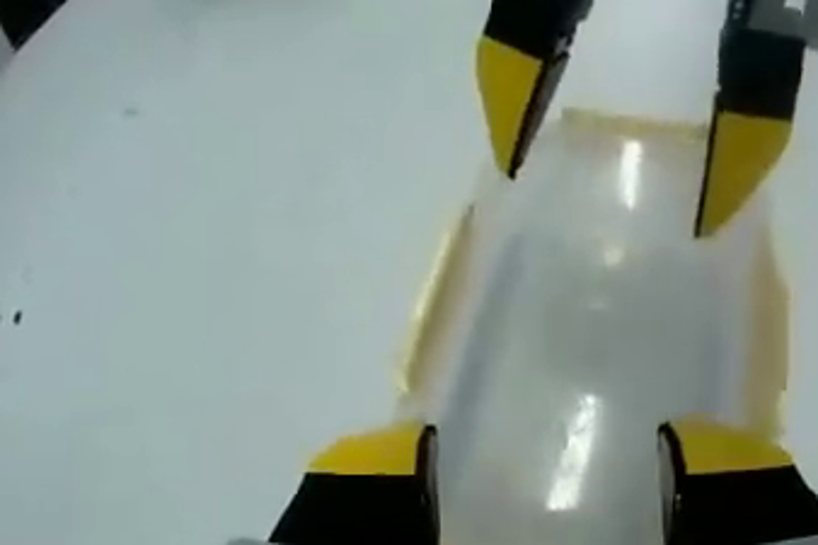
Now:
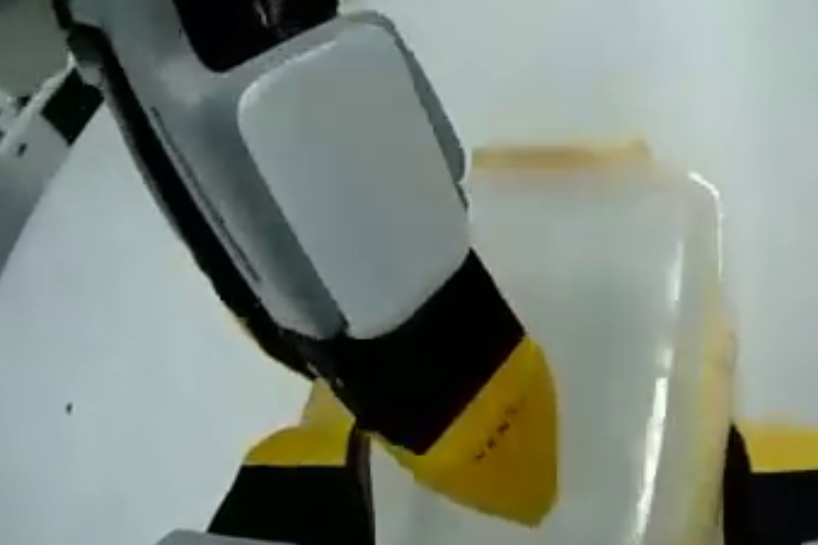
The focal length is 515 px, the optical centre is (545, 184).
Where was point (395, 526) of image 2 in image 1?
hidden
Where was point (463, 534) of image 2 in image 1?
[494, 463]
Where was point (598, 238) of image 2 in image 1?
[622, 208]
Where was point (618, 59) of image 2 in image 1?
[638, 57]
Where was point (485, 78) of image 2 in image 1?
hidden
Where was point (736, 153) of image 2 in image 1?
hidden
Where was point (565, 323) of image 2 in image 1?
[592, 276]
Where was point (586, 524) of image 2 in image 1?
[612, 453]
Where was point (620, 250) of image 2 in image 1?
[641, 221]
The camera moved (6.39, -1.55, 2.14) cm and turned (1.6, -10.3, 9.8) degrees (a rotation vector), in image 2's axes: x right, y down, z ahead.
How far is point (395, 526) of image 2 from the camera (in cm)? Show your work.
Match in image 1: hidden, so can't triangulate
Depth by eye ≈ 16.8 cm
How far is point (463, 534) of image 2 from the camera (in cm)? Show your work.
Match in image 1: (494, 463)
Lens distortion: too large to triangulate
Depth by eye ≈ 16.2 cm
